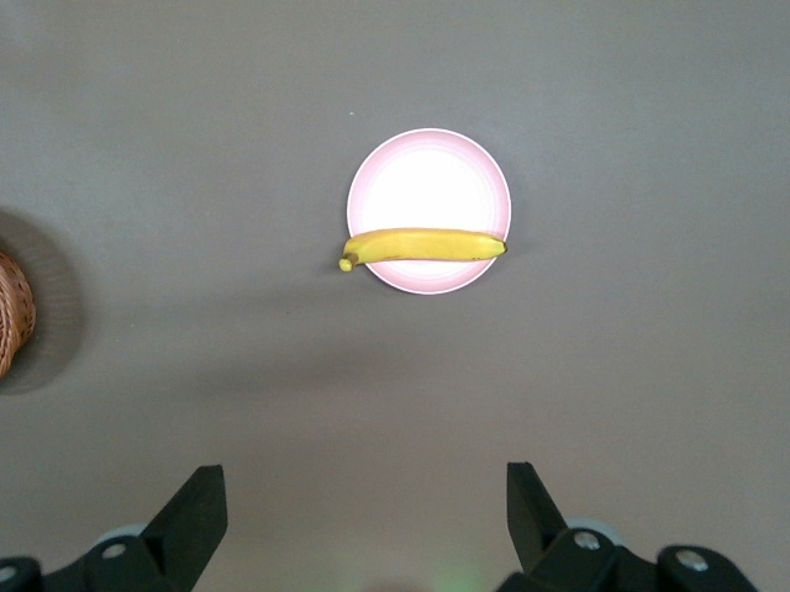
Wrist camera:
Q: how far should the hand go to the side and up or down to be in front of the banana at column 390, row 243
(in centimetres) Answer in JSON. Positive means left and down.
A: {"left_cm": -1, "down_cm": -8}
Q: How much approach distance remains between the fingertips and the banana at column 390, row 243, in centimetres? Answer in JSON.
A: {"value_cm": 42}
